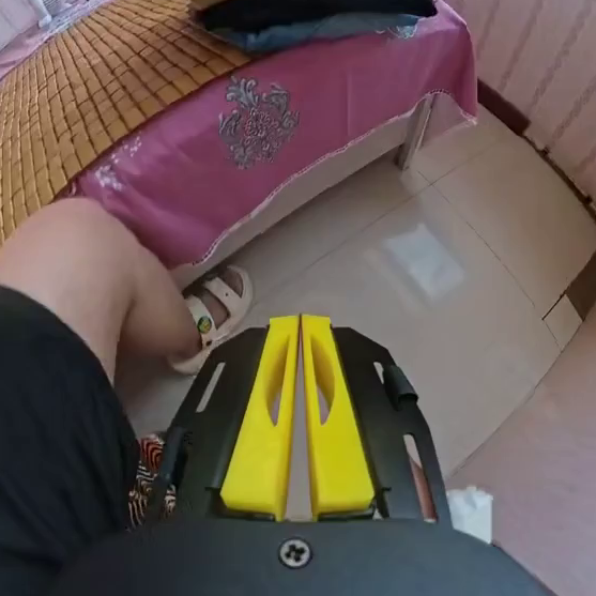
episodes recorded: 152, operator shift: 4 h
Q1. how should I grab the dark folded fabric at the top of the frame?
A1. Pinch a folded edge and lift slowly so the stack doesn't slide apart.

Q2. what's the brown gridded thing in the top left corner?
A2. a woven mat

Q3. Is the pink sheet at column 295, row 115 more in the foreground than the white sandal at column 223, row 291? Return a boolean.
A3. True

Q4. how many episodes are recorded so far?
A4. 152 episodes

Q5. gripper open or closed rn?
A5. closed, or nearly so

